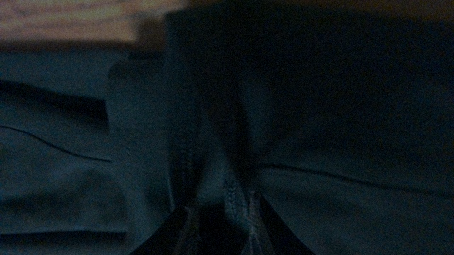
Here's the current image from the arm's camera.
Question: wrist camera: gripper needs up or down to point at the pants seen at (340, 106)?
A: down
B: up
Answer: B: up

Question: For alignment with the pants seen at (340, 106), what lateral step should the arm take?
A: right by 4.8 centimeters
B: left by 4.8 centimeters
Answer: A: right by 4.8 centimeters

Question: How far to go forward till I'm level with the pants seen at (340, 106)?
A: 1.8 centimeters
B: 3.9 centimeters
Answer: A: 1.8 centimeters

